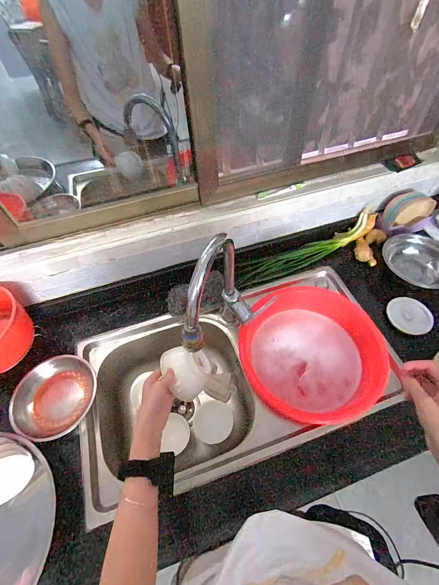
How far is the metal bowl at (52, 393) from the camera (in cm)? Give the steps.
Opposite edges: (10, 398), (94, 398)
Physical span: about 18.9 cm
Apparent span = 94 - 10 = 84 px
Focal length: about 280 px
Distance = focal length * physical span / apparent span = 280 * 18.9 / 84 = 63.0 cm
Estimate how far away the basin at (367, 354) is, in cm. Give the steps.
Opposite edges: (239, 356), (389, 356)
Physical span: about 39.4 cm
Apparent span = 389 - 239 = 150 px
Distance = focal length * physical span / apparent span = 280 * 39.4 / 150 = 73.5 cm
